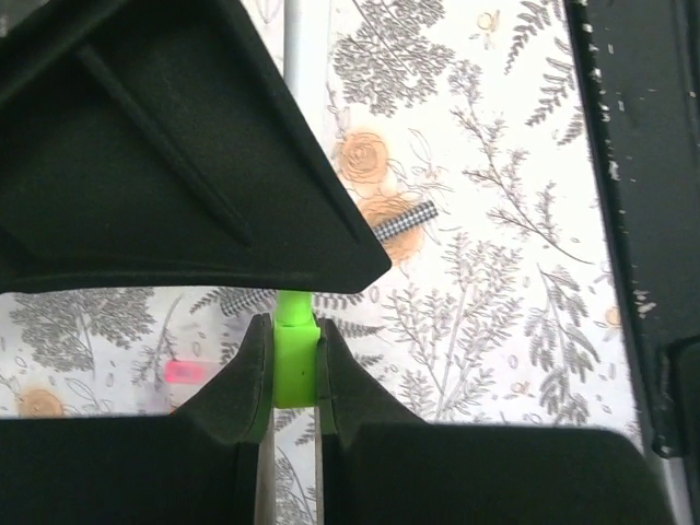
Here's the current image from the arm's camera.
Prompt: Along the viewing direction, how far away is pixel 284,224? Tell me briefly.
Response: Maybe 10.3 centimetres.

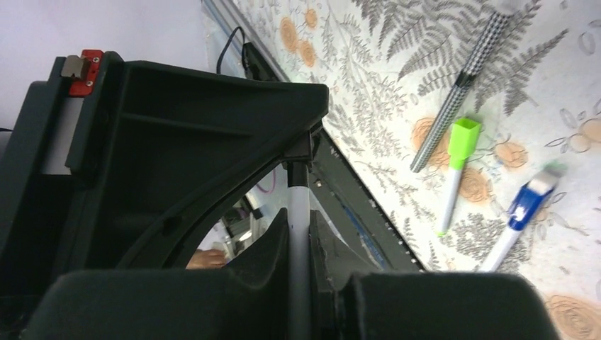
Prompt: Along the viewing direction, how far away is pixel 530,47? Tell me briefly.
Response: Maybe 15.4 centimetres.

